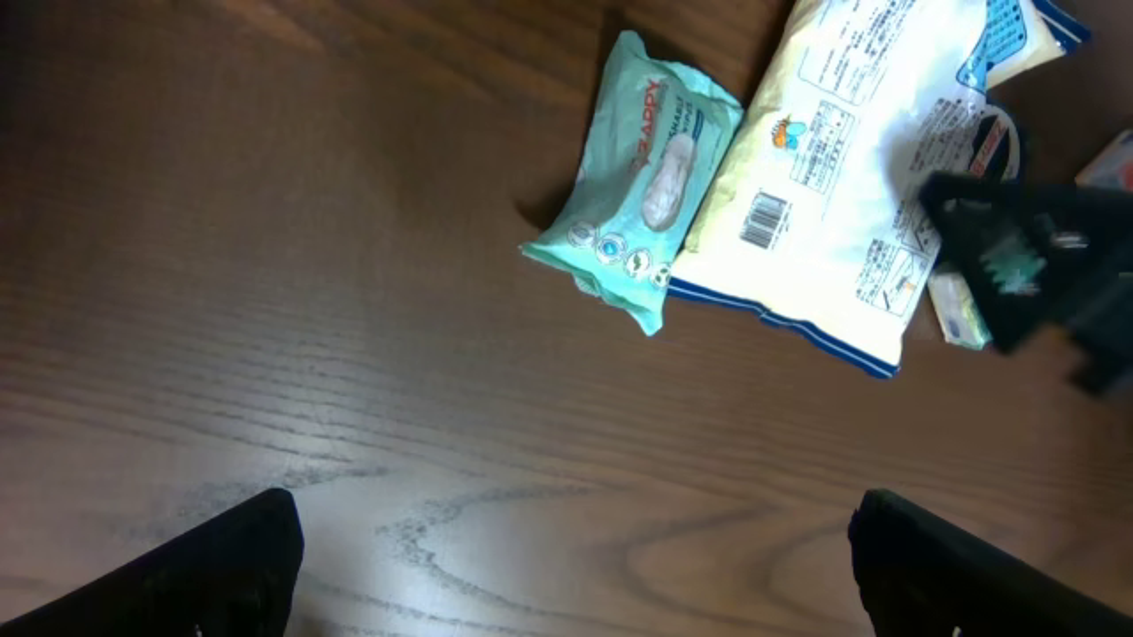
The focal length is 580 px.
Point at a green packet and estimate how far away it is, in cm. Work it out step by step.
Pixel: (666, 114)
Edge pixels: (588, 292), (692, 67)
Apparent size = √((692 - 588)² + (292 - 67)²) = 248 px
Physical size ≈ 11.6 cm
Depth = focal length × physical size / apparent size = 580 × 11.6 / 248 = 27.1 cm
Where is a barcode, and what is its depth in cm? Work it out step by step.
Pixel: (765, 218)
Edge pixels: (752, 243), (774, 199)
Apparent size = √((774 - 752)² + (243 - 199)²) = 49 px
Physical size ≈ 2.3 cm
Depth = focal length × physical size / apparent size = 580 × 2.3 / 49 = 27.2 cm
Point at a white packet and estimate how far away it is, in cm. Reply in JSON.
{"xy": [811, 246], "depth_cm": 26.7}
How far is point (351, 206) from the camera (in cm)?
25.6
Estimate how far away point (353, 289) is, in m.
0.261
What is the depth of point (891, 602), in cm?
8.2
